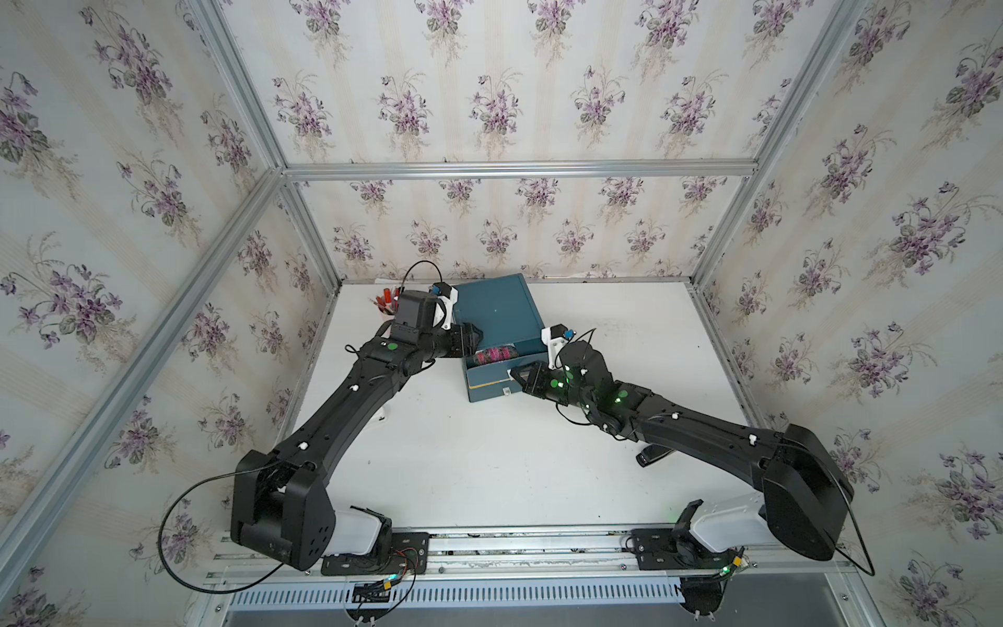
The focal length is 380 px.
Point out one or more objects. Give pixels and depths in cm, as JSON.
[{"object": "aluminium mounting rail", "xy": [668, 552], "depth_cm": 74.2}]
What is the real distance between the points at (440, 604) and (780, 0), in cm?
131.2
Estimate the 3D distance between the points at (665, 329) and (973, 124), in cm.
67.0
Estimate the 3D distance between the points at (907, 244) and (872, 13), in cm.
43.7
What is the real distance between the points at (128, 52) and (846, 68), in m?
1.265
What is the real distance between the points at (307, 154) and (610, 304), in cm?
94.5
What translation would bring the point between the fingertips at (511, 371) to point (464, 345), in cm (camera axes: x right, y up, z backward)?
-9.0, 5.9, 7.6
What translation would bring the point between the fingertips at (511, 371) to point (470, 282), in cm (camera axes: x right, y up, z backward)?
-9.3, 19.4, -11.0
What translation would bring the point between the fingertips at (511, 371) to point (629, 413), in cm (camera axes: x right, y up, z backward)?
17.6, -3.3, 21.5
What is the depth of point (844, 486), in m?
0.451
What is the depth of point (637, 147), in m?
0.954
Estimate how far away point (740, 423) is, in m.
0.934
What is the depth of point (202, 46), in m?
0.721
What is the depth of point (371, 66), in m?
0.807
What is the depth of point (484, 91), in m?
0.854
